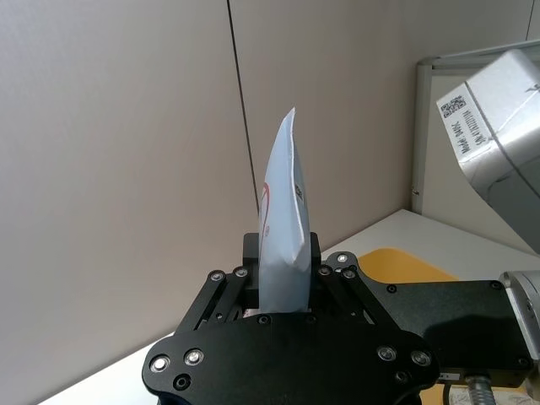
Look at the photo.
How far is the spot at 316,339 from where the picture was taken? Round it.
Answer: 0.11 m
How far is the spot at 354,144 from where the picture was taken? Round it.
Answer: 0.67 m
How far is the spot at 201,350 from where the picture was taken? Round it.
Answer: 0.11 m
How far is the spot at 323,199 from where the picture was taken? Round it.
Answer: 0.69 m
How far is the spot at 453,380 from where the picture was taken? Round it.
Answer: 0.14 m
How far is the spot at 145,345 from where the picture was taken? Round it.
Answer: 0.54 m
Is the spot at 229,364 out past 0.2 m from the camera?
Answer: nope
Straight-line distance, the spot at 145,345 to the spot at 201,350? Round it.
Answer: 0.50 m
